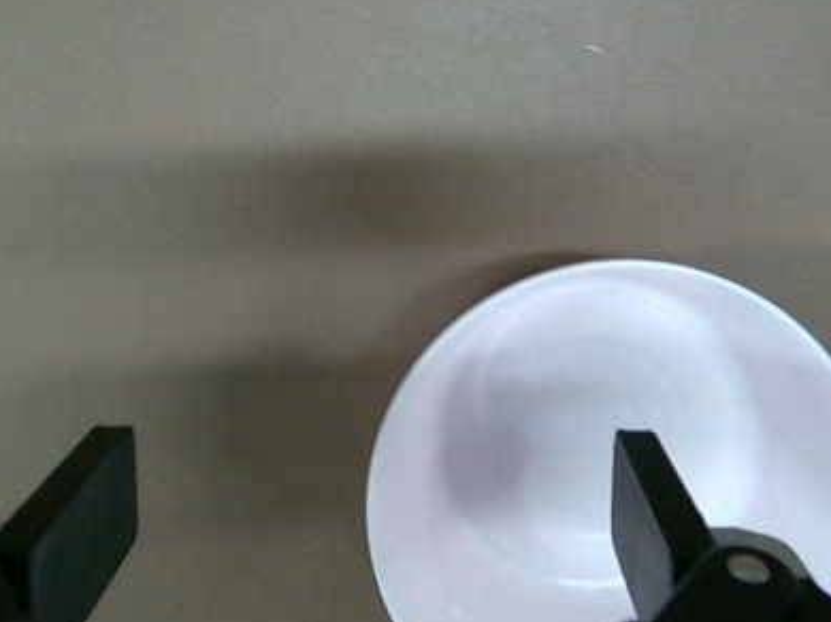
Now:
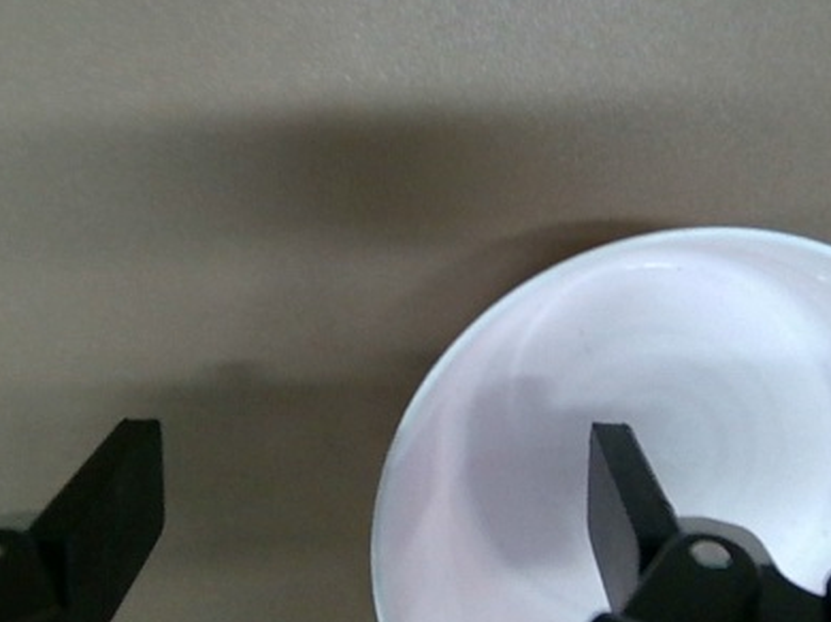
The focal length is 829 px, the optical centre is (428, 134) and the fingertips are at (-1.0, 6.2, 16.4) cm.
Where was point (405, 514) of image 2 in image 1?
[393, 489]
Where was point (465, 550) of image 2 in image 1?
[440, 518]
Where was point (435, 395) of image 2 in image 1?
[417, 386]
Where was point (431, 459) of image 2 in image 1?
[413, 443]
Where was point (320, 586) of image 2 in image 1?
[321, 543]
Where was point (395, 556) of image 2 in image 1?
[385, 523]
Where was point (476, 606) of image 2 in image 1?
[448, 561]
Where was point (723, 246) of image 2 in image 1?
[649, 275]
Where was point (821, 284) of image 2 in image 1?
[726, 310]
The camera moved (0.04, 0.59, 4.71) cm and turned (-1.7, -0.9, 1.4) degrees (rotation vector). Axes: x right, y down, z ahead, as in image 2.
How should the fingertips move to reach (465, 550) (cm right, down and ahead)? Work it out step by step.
Same point in image 1: (440, 518)
Lens distortion: small
Without the rotation = (440, 518) rotated by (1.7, 0.9, -1.4) degrees = (462, 488)
Parallax in y = 488 − 550 = -62 px
Pixels from centre = 488 − 134 = 354 px
Depth = (focal length × move down − pixels from centre × move ahead) / parallax = (829 × 0.59 − 354 × 4.71) / (-62) = (489.11 − 1667.34) / (-62) = -1178.23 / (-62) = 19.0 cm
Right of the camera = (x − centre x) × depth / focal length = (465 − 428) × 19.0 / 829 = 0.8 cm
Down from the camera = (y − centre y) × depth / focal length = (550 − 134) × 19.0 / 829 = 9.5 cm
From the fingertips = (right, down, depth) − fingertips = (0.8, 9.5, 19.0) − (-1.0, 6.2, 16.4) = (1.8, 3.3, 2.6) cm
Between the fingers? no
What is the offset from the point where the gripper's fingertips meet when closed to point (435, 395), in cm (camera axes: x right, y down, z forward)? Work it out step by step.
Same point in image 1: (417, 386)
Lens distortion: small
Without the rotation = (417, 386) rotated by (1.7, 0.9, -1.4) degrees = (436, 359)
Parallax in y = 359 − 395 = -36 px
Pixels from centre = 359 − 134 = 225 px
Depth = (focal length × move down − pixels from centre × move ahead) / parallax = (829 × 0.59 − 225 × 4.71) / (-36) = (489.11 − 1059.75) / (-36) = -570.64 / (-36) = 15.9 cm
Right of the camera = (x − centre x) × depth / focal length = (435 − 428) × 15.9 / 829 = 0.1 cm
Down from the camera = (y − centre y) × depth / focal length = (395 − 134) × 15.9 / 829 = 5.0 cm
From the fingertips = (right, down, depth) − fingertips = (0.1, 5.0, 15.9) − (-1.0, 6.2, 16.4) = (1.1, -1.2, -0.5) cm
Between the fingers? maybe
